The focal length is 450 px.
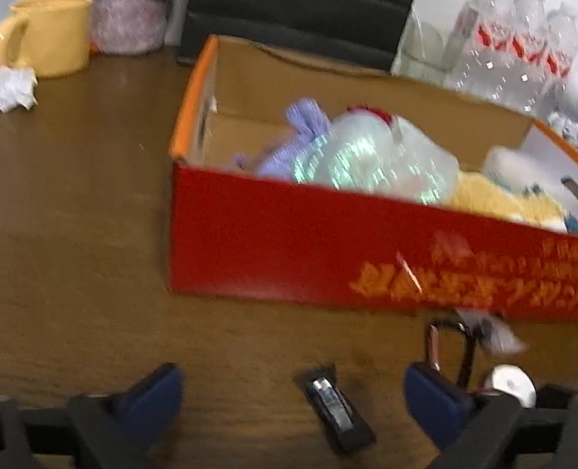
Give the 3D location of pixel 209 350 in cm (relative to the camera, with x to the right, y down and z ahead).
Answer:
(-3.5, 5.0, 19.0)

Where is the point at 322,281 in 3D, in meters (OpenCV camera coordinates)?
(0.016, 0.022, 0.210)

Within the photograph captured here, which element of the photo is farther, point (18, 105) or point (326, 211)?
point (18, 105)

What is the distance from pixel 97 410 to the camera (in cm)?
8.5

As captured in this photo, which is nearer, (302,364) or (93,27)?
(302,364)

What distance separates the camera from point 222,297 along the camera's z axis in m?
0.22

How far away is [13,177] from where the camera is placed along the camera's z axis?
0.26 metres

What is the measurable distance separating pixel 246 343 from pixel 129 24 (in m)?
0.45

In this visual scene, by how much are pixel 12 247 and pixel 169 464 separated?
147 mm

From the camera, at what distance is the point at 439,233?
0.642 ft

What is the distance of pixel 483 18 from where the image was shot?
1.755ft

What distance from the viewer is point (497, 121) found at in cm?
41.0

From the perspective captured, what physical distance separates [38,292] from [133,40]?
41.1 centimetres

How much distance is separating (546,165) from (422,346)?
0.920 ft

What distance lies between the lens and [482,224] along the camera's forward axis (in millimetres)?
194

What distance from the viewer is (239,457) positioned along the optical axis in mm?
152

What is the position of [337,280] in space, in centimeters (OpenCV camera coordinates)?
(2.3, 2.2, 21.1)

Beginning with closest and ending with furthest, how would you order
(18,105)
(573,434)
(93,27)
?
(573,434), (18,105), (93,27)

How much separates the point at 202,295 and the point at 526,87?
62.1 centimetres

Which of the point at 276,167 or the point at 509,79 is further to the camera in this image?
the point at 509,79

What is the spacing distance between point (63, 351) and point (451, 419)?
0.15 meters

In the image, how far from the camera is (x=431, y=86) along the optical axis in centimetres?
38.6

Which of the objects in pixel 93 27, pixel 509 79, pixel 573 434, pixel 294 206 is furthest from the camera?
pixel 509 79
